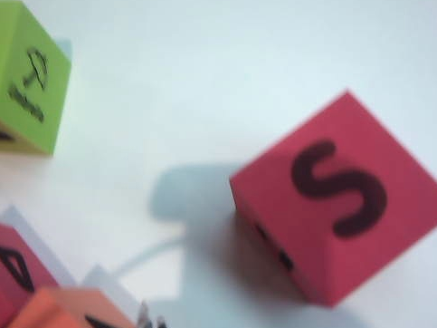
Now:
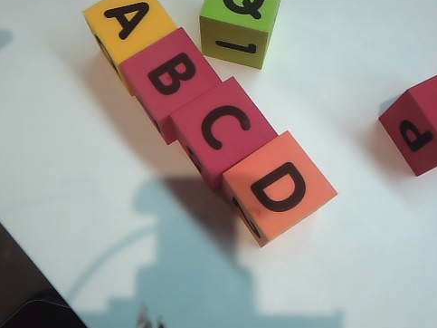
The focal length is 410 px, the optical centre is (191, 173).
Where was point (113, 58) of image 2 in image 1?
out of view
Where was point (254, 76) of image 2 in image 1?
[41, 167]
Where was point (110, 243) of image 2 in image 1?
out of view
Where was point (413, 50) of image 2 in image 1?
[281, 81]
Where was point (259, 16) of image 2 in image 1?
out of view
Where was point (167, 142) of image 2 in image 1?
out of view
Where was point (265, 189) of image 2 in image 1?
out of view
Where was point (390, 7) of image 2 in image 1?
[237, 20]
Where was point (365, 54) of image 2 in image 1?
[206, 103]
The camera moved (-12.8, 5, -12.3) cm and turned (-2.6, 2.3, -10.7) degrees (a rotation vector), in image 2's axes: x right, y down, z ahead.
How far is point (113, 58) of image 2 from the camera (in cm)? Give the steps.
Same point in image 1: out of view, so can't triangulate
Estimated depth ≈ 27.9 cm
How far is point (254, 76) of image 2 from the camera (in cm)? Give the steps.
Same point in image 1: (41, 167)
Lens distortion: small
With the camera's turn undone = (41, 167) rotated by (2.6, -2.3, 10.7) degrees = (27, 118)
Shift in x = 27 - 254 = -227 px
Pixels from centre = 27 - 191 = -164 px
Depth = (focal length × move right - pixels from centre × move ahead) / shift = (410 × (-12.8) - (-164) × (-12.3)) / (-227) = (-5248 - 2017.2) / (-227) = -7265.2 / (-227) = 32.0 cm
